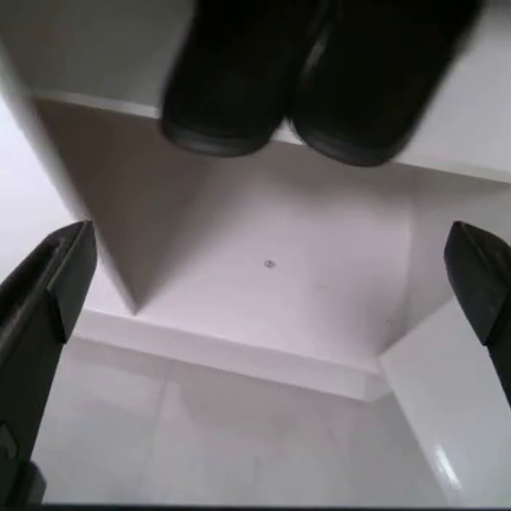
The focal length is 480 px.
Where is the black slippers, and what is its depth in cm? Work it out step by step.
Position in the image: (302, 73)
Opposite edges: (166, 83), (440, 83)
Apparent size = 440 − 166 = 274 px
True size ≈ 15.3 cm
Distance = focal length × true size / apparent size = 480 × 15.3 / 274 = 26.8 cm
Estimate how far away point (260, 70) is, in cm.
26.1
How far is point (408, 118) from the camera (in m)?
0.251
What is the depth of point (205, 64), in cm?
26.4
